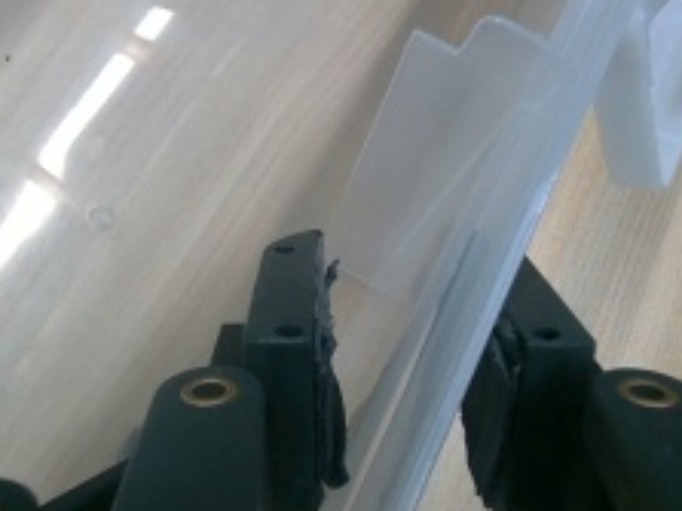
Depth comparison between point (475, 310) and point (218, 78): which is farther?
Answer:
Point (218, 78)
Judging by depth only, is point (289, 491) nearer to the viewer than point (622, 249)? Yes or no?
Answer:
Yes
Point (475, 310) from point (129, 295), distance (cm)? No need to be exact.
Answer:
Around 10 cm
